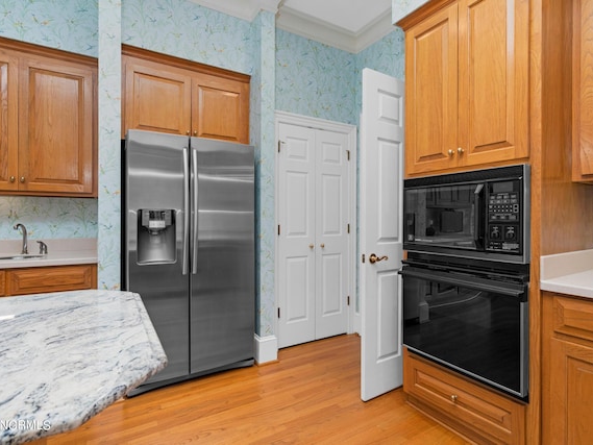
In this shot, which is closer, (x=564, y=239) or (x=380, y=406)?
(x=564, y=239)

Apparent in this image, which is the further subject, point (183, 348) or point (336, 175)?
point (336, 175)

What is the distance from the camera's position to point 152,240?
2.34 m

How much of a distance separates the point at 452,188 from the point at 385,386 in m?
1.38

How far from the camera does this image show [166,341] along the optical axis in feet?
7.63

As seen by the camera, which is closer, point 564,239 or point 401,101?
point 564,239

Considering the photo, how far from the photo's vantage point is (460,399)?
5.96 ft

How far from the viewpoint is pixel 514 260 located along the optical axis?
1575 millimetres

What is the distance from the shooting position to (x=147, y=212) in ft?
7.46

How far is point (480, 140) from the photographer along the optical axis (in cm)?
175

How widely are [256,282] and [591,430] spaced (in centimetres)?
212

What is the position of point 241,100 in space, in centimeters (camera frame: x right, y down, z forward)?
(-49, -108, 294)

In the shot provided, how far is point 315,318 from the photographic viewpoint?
328cm

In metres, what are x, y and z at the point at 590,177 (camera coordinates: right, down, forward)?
(1.46, -0.22, 1.68)

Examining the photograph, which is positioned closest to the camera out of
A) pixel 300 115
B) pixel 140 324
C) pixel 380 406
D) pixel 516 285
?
pixel 140 324

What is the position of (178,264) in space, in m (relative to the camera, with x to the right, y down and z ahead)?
(-0.84, 0.30, 2.36)

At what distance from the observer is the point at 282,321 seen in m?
3.10

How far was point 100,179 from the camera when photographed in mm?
2201

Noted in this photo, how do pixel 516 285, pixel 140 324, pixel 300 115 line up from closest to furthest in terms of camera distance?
pixel 140 324 → pixel 516 285 → pixel 300 115

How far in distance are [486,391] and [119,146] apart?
8.60 ft

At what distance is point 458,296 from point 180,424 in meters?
1.72

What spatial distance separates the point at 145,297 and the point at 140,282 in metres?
0.11

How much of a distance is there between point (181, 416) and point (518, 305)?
1.94m
